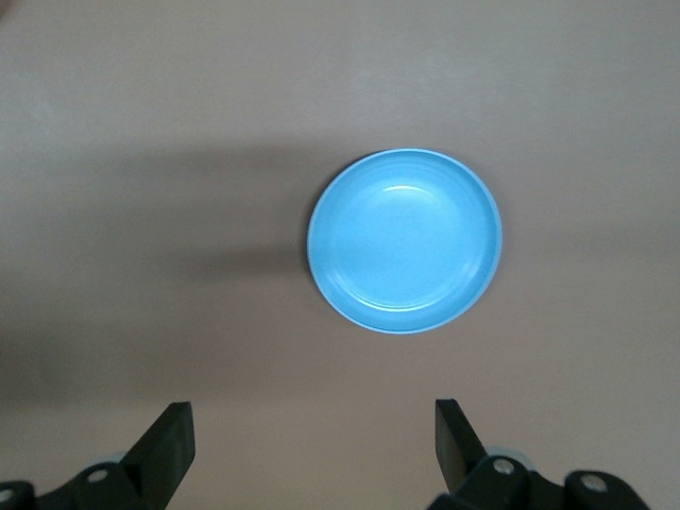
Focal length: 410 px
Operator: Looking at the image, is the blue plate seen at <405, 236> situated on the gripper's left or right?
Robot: Right, I think.
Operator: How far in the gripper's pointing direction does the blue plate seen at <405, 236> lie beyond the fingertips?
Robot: 281 millimetres from the fingertips.
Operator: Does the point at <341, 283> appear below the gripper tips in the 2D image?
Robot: No.
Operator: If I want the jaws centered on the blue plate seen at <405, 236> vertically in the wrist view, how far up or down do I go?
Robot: You need 49 millimetres up.
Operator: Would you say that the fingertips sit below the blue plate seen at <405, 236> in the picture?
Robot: Yes.
